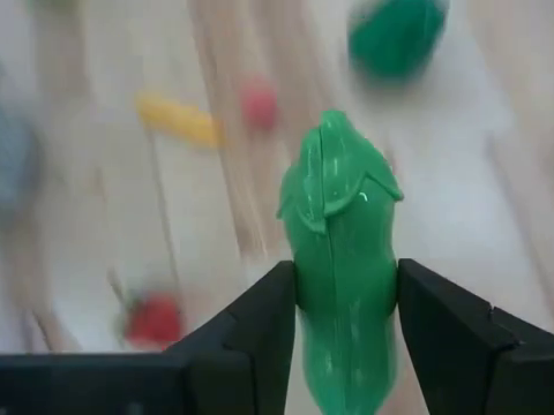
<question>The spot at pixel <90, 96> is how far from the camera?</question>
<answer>Measured from the camera, the spot at pixel <90, 96> is 29.4 centimetres away.</answer>
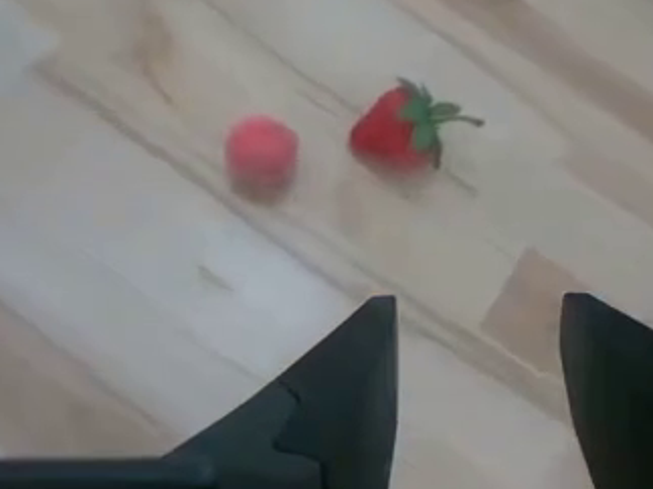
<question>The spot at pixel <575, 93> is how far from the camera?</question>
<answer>Measured from the camera, the spot at pixel <575, 93> is 30.8 centimetres away.</answer>
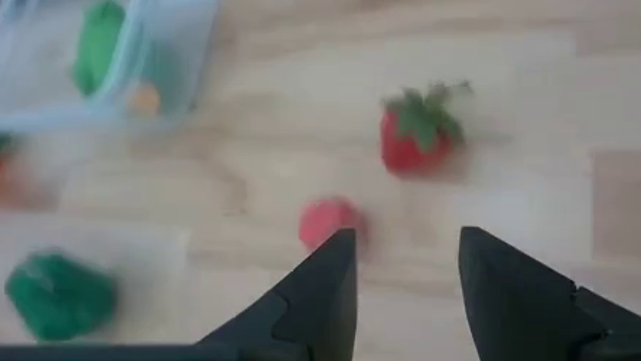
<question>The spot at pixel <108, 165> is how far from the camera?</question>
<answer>Measured from the camera, the spot at pixel <108, 165> is 35.5 centimetres away.</answer>
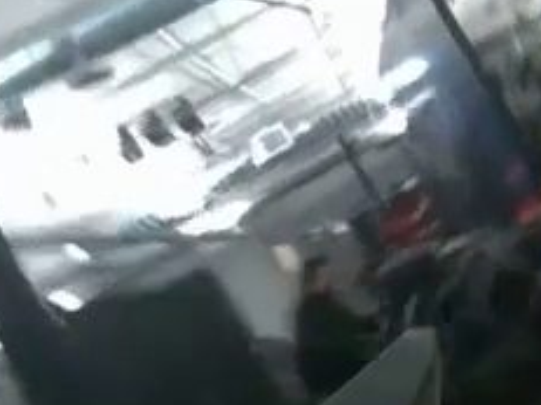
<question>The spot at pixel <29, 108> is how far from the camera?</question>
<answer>Measured from the camera, the spot at pixel <29, 108> is 459.7 centimetres away.</answer>
